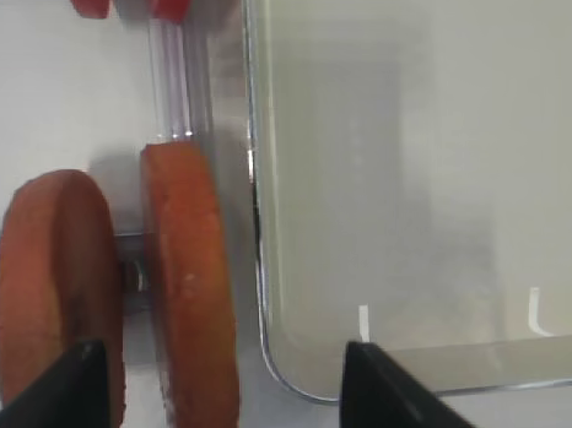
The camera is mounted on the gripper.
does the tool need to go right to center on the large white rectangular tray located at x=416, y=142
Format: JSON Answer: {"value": true}
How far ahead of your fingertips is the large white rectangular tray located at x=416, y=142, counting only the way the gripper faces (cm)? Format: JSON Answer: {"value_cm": 13.2}
